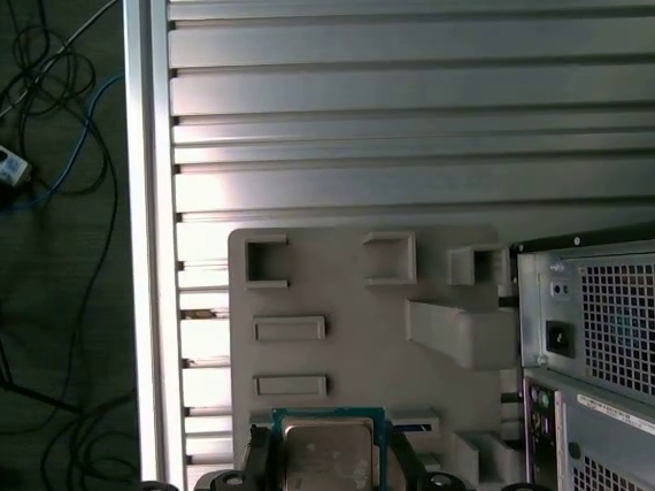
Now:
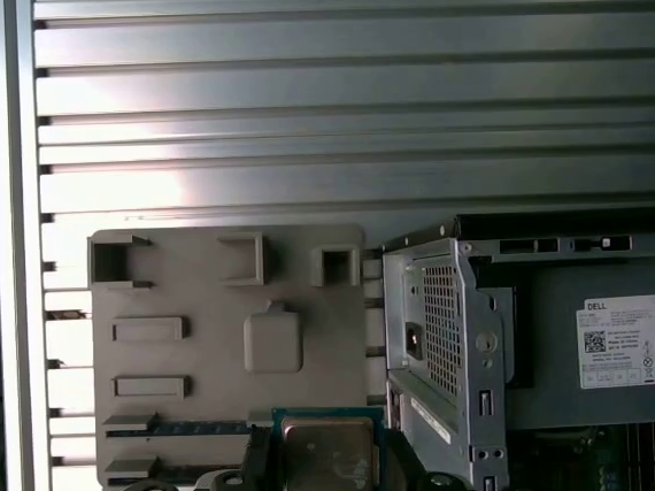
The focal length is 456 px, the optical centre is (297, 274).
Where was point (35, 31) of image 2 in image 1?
[169, 32]
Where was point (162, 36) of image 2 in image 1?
[296, 36]
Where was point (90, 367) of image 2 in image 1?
[226, 366]
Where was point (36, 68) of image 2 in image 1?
[170, 69]
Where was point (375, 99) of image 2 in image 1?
[506, 100]
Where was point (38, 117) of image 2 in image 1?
[172, 117]
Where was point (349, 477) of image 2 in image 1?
moved
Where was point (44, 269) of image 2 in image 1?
[178, 268]
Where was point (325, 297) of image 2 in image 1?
[461, 296]
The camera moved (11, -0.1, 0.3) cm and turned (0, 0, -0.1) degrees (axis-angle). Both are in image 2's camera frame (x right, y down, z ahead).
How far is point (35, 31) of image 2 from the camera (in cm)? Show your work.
Same point in image 1: (169, 32)
Lens distortion: small
Corrected for the turn = (169, 32) rotated by (0, 0, 0.1) degrees = (169, 32)
Shift in x = 169 - 35 = 134 px
Pixels from centre = 169 - 297 = -128 px
Depth = (focal length · move right - pixels from centre · move ahead) / shift = (456 · 11 - (-128) · 0.3) / 134 = (5016 - (-38.4)) / 134 = 5054.4 / 134 = 37.7 cm
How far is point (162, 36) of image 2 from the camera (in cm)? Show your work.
Same point in image 1: (296, 36)
Lens distortion: small
Corrected for the turn = (296, 36) rotated by (0, 0, 0.1) degrees = (296, 36)
Shift in x = 296 - 162 = 134 px
Pixels from centre = 296 - 297 = -1 px
Depth = (focal length · move right - pixels from centre · move ahead) / shift = (456 · 11 - (-1) · 0.3) / 134 = (5016 - (-0.3)) / 134 = 5016.3 / 134 = 37.4 cm
